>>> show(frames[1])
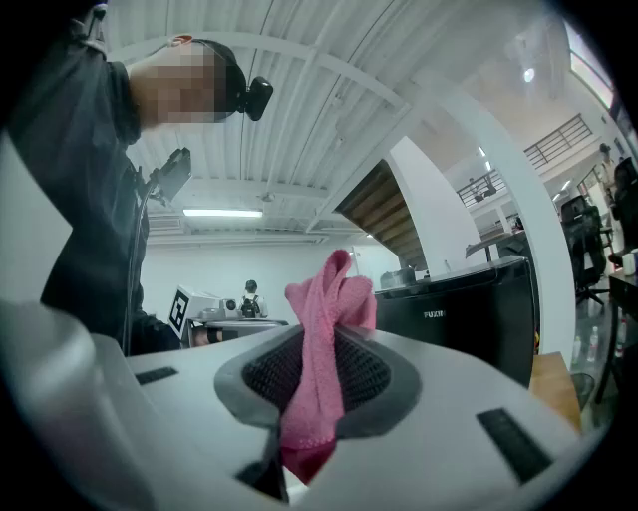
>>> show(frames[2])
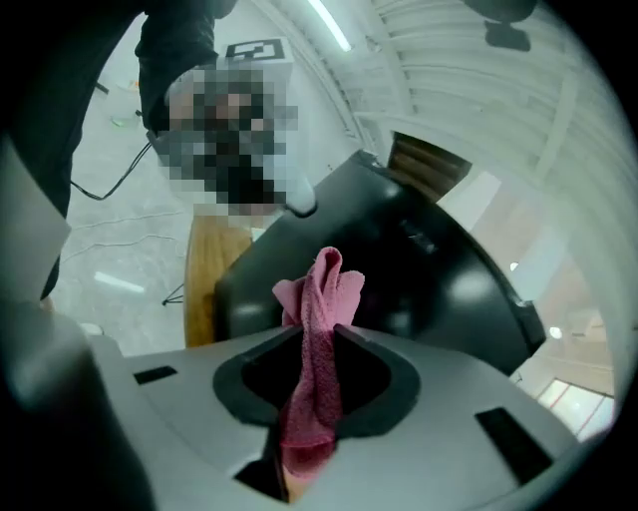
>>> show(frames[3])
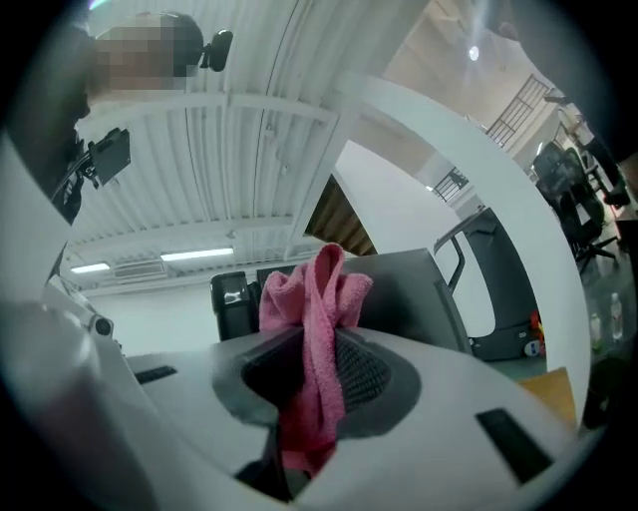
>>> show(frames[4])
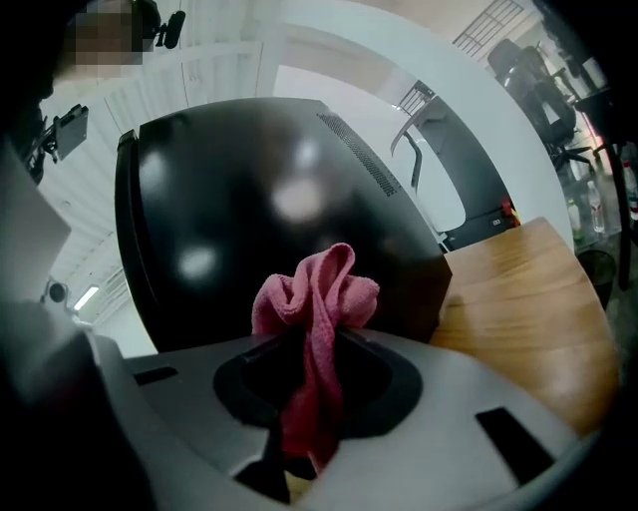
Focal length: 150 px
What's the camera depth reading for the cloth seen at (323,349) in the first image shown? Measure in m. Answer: 0.10
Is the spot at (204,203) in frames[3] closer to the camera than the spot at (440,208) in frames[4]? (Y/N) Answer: N
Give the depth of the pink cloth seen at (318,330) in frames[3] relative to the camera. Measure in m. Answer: 0.10
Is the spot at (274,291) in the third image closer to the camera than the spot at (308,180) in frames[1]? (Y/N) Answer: Y
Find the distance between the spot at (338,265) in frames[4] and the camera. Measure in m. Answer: 0.12
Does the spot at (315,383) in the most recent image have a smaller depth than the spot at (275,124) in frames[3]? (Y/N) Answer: Y
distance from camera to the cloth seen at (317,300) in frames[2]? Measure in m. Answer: 0.11
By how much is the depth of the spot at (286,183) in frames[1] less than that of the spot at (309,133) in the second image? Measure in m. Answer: 0.38
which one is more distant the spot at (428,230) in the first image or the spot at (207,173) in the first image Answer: spot at (207,173) in the first image
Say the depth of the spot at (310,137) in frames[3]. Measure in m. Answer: 1.54
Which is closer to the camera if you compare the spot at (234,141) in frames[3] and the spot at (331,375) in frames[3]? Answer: spot at (331,375) in frames[3]
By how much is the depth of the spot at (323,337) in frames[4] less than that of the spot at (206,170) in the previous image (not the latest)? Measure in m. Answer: 1.33
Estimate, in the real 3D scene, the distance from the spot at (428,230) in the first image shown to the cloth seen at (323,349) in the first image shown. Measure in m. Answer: 1.66
